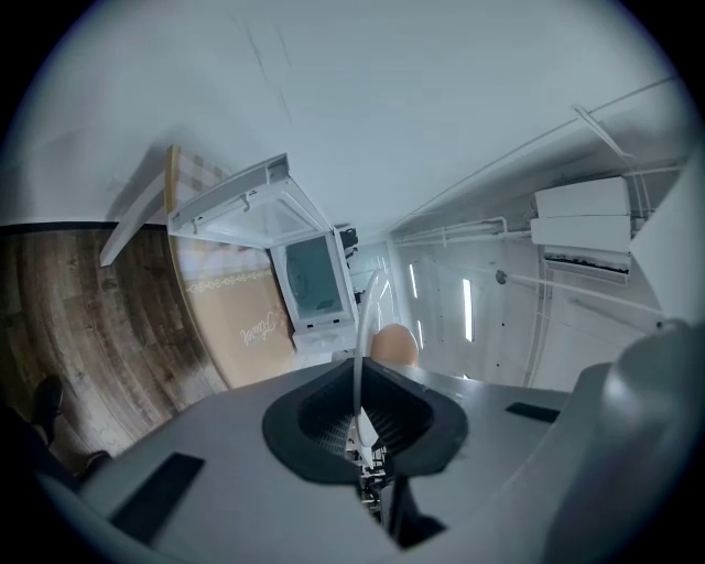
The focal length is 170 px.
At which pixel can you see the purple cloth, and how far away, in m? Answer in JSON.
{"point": null, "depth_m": null}
Where in the image can you see the white microwave oven? Answer in JSON.
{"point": [311, 279]}
Find a tan table mat and give the pixel. Answer in JSON.
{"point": [237, 321]}
